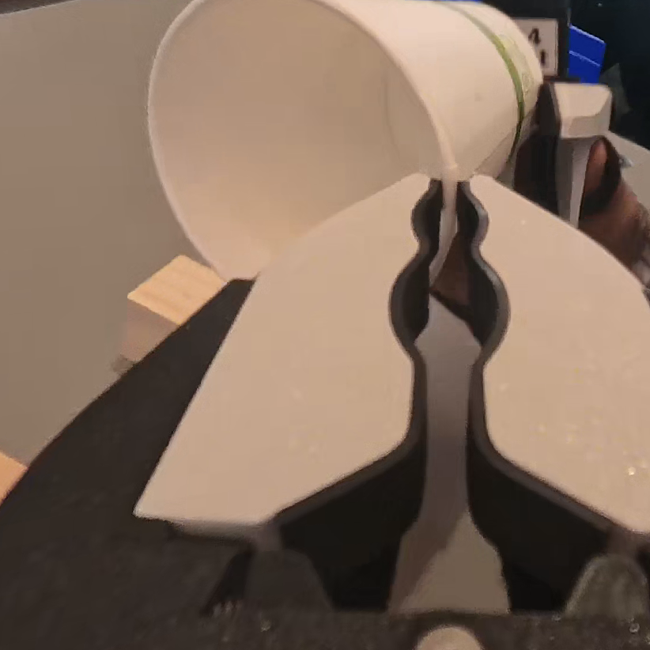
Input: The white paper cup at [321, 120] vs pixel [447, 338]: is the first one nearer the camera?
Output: Yes
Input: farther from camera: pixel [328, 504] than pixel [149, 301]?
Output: No
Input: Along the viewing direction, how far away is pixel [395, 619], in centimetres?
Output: About 5.6 centimetres
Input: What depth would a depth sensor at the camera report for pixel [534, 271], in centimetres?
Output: About 9.3 centimetres
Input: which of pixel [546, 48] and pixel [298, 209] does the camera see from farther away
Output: Pixel [546, 48]
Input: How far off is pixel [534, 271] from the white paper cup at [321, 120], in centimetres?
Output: About 10.5 centimetres
